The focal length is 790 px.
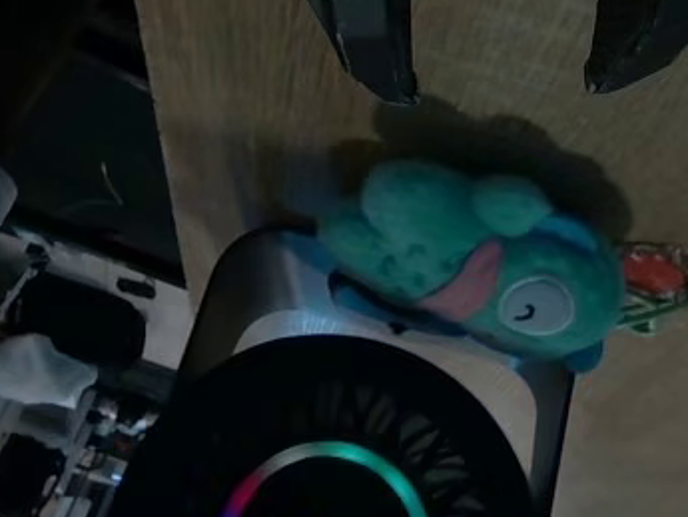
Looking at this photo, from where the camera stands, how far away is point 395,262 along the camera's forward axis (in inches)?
9.35

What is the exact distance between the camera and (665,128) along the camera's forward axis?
0.200 meters

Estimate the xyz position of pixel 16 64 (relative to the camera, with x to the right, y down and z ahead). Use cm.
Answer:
(-39.4, -23.7, 99.5)

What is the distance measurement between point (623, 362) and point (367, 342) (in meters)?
0.151

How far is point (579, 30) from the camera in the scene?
180 mm

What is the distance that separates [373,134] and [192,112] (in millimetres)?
60

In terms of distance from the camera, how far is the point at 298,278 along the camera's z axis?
0.911 ft

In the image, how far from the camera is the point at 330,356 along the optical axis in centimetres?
24.1

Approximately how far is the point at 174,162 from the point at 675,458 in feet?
1.046

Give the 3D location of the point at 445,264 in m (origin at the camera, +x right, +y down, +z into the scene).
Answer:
(0.029, 0.001, 0.227)

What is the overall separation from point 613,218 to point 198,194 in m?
0.152

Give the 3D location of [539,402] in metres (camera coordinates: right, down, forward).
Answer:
(0.069, 0.050, 0.280)

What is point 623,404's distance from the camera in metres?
0.385

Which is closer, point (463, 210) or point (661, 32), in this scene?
point (661, 32)

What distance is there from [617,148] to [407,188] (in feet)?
0.194

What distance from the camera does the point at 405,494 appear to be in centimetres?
24.6

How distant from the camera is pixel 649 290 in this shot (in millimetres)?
268

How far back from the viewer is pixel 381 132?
23.7 centimetres

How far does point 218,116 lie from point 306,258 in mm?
58
